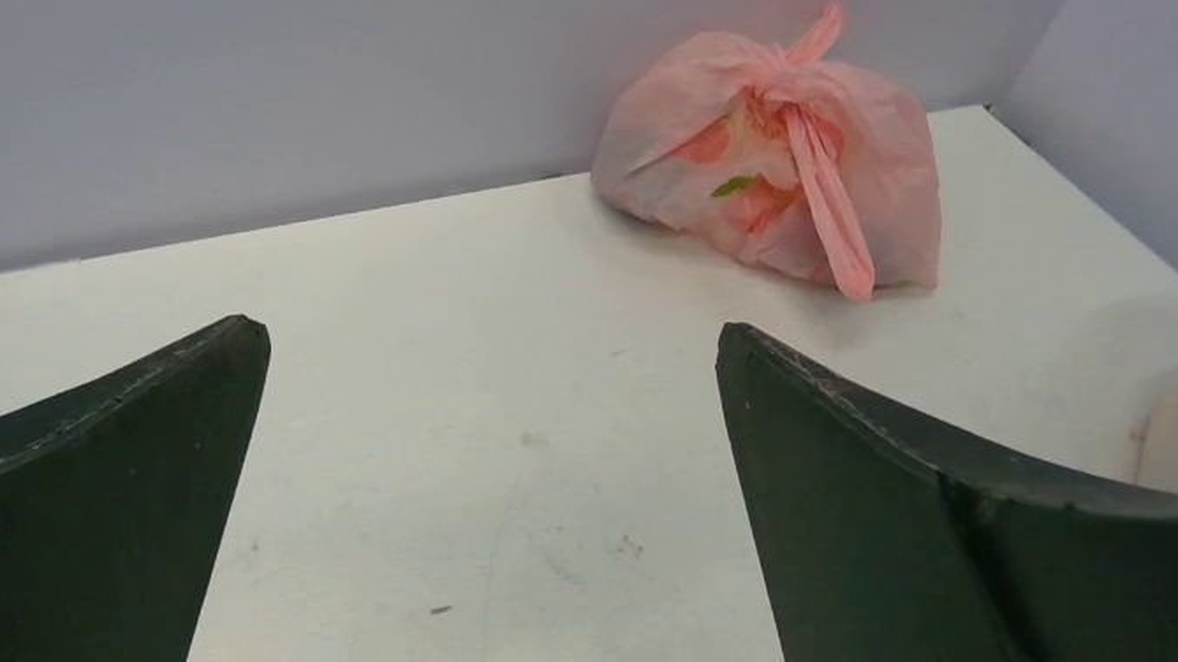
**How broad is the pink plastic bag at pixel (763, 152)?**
Approximately 245 mm.

